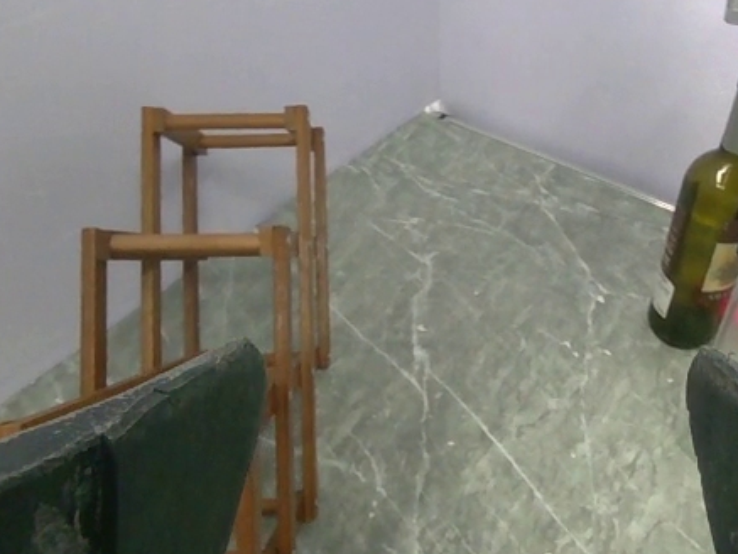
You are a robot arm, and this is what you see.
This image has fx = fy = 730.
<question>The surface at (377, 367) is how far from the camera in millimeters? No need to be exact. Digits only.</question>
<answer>713</answer>
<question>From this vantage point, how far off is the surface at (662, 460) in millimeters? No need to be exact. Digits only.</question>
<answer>607</answer>
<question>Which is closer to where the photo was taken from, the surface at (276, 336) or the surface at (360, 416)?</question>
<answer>surface at (276, 336)</answer>
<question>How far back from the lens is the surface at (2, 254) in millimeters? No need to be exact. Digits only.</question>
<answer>675</answer>
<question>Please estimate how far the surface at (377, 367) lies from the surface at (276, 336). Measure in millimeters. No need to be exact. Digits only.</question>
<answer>229</answer>
